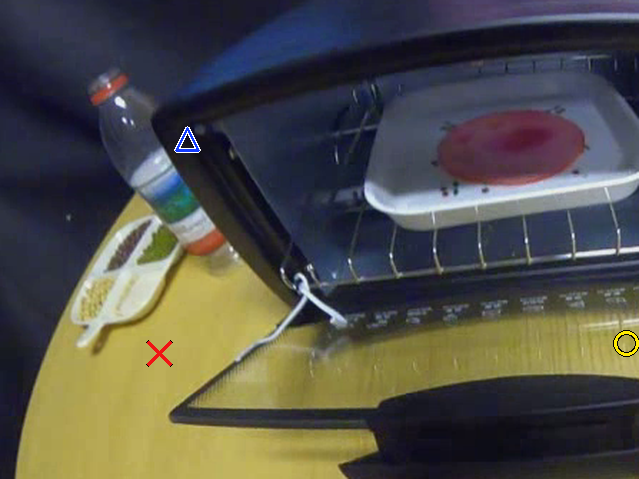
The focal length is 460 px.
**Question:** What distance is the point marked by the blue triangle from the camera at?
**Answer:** 19.7 cm

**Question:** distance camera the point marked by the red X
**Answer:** 37.9 cm

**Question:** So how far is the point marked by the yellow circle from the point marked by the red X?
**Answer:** 36.3 cm

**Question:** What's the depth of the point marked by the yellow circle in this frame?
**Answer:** 20.2 cm

